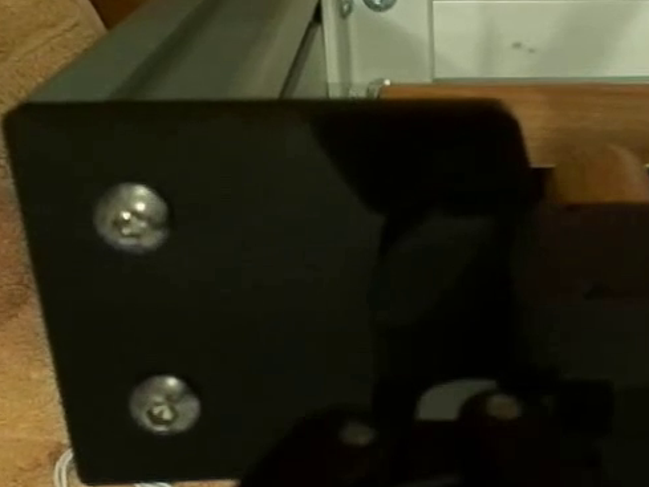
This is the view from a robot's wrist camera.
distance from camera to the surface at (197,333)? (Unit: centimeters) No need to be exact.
About 19cm from the camera.
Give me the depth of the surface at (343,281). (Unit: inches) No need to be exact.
Around 7in.
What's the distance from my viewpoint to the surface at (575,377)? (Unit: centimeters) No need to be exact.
Its depth is about 14cm.
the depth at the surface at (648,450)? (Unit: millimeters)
It's roughly 137mm from the lens.
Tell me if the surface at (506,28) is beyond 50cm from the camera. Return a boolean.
False
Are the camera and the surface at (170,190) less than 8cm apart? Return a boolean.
False
